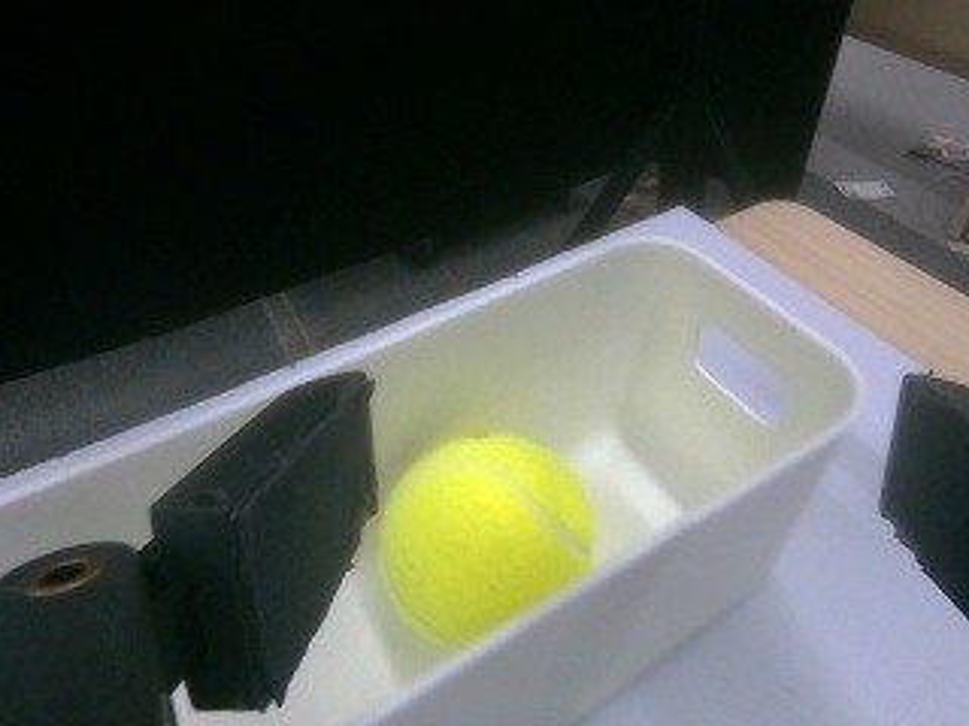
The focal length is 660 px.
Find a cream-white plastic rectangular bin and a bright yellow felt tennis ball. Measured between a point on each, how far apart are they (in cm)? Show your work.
Cream-white plastic rectangular bin: at (628, 355), depth ≈ 25.5 cm
Bright yellow felt tennis ball: at (486, 515), depth ≈ 19.2 cm
Gap across the image ≈ 6.7 cm
Depth gap = 25.5 - 19.2 = 6.3 cm
Straight-line distance = sqrt(gap across the image^2 + depth gap^2) = sqrt(6.7^2 + 6.3^2) = 9.2 cm
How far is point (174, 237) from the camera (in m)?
1.053
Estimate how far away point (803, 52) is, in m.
1.120
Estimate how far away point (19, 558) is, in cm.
15.9
